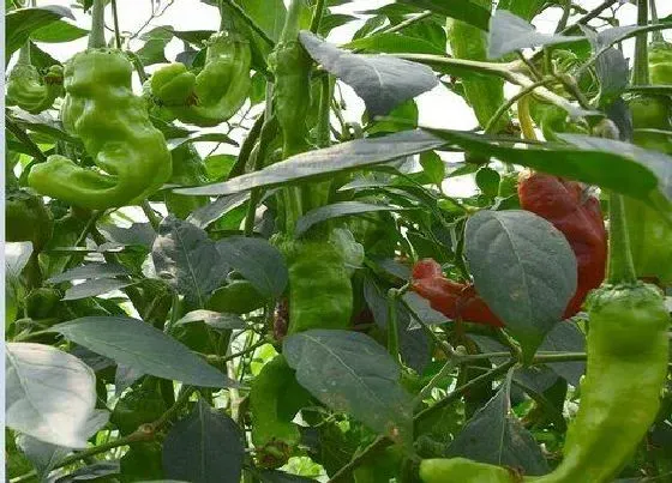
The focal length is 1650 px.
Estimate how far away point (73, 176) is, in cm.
112.7
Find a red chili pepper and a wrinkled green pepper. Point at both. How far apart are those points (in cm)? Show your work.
Red chili pepper: at (571, 224), depth ≈ 106.4 cm
Wrinkled green pepper: at (105, 138), depth ≈ 115.4 cm
Offset in the image plane ≈ 32.0 cm
Depth offset = 115.4 − 106.4 = 9.0 cm
Total distance = √(offset in the image plane² + depth offset²) = √(32.0² + 9.0²) = 33.2 cm
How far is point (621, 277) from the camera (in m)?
0.912
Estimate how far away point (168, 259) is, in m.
1.123
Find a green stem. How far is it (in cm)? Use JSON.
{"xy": [619, 245], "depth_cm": 91.2}
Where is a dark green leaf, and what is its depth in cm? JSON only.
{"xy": [325, 162], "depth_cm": 81.2}
